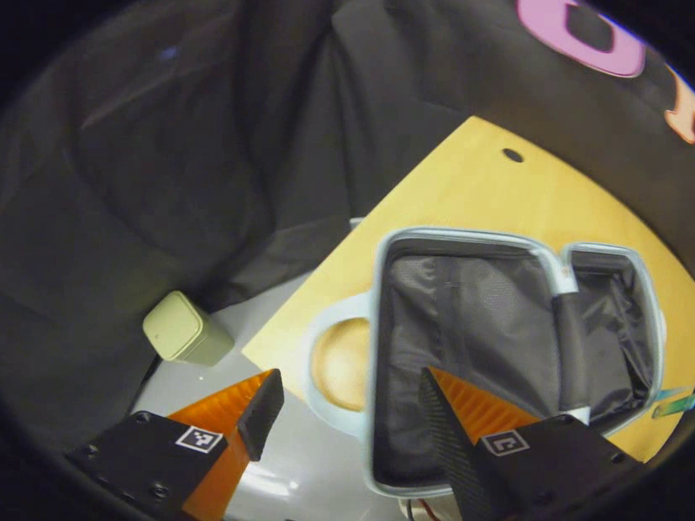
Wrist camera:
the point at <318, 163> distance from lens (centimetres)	82.4
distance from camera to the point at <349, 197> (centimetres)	110.2
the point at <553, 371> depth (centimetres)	19.9
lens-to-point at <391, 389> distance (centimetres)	20.7
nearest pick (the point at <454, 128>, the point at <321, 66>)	point at <321, 66>
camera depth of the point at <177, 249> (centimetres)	60.9
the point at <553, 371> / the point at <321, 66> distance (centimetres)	85.9
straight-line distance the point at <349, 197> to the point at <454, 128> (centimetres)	54.7
